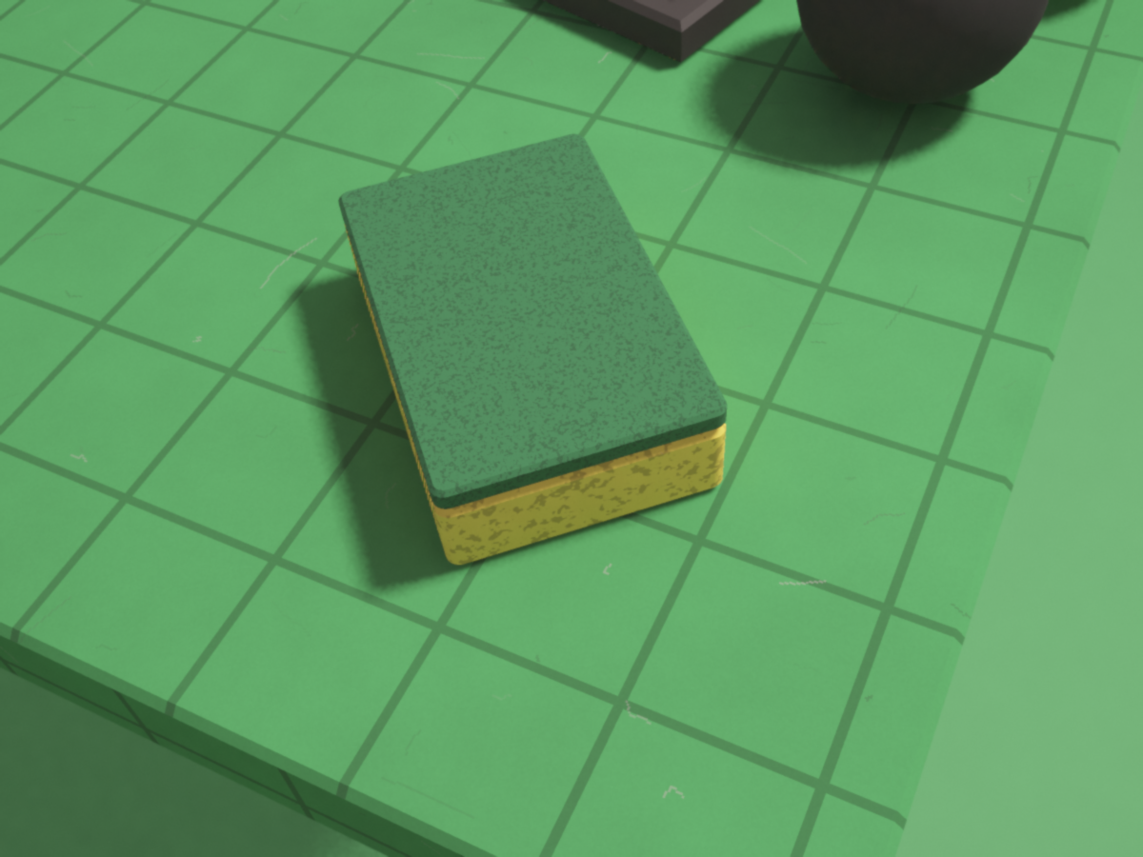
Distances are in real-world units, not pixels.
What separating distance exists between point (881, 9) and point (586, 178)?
86 mm

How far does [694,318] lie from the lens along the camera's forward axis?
300 mm

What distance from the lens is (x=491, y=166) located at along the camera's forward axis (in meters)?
0.297

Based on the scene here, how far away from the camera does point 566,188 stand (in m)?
0.291

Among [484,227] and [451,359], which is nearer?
[451,359]

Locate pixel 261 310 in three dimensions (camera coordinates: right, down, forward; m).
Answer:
(-0.078, -0.030, 0.310)

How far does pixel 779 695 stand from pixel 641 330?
80mm

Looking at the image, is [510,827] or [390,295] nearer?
[510,827]

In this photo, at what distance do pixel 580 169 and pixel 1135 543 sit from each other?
1190 mm

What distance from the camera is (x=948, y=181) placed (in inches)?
12.79

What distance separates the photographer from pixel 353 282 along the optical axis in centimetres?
31.4

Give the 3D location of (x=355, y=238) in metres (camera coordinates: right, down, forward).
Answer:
(-0.050, -0.044, 0.284)

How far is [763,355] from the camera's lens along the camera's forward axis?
29.1cm

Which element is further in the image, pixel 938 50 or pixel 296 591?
pixel 938 50

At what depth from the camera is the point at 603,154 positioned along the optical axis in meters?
0.340

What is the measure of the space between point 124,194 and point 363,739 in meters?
0.184

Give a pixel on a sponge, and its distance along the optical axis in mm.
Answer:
[531,348], 259 mm

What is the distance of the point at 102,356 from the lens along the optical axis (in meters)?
0.303
